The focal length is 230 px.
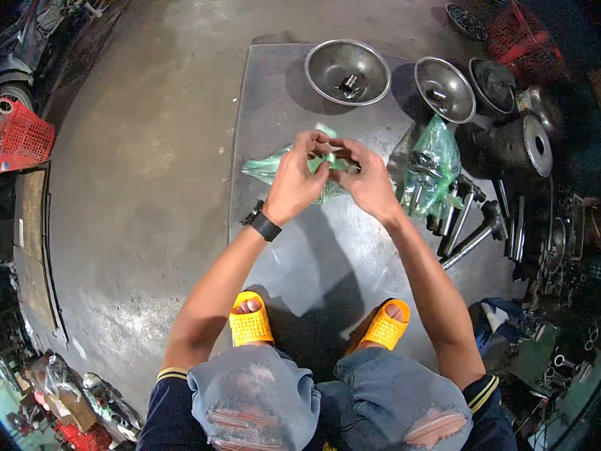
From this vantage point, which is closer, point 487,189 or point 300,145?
point 300,145

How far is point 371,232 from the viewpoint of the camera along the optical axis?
0.514 metres

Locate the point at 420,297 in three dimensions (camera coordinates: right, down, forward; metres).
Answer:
(0.181, 0.109, 0.303)

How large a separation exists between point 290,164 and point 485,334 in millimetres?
768

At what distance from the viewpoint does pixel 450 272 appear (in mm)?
503

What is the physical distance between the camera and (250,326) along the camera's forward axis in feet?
1.555

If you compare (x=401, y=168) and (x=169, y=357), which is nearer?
(x=169, y=357)

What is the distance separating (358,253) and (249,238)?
299mm

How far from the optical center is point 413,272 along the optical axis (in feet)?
0.998

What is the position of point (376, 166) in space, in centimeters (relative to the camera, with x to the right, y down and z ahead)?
(10.6, -8.3, 30.5)

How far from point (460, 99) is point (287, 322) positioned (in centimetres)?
74.9

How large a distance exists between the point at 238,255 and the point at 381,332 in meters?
0.390

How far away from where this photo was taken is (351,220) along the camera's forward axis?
1.679 ft

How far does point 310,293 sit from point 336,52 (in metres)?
0.593

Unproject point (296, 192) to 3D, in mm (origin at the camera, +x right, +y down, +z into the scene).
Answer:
(-5, -42, 293)

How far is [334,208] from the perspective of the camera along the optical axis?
50.6 centimetres

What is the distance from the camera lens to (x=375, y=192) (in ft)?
0.990

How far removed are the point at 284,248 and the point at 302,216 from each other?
0.080 meters

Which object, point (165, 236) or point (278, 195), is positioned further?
point (165, 236)

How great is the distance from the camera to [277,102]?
1.627 ft

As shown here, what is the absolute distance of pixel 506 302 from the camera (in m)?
0.498
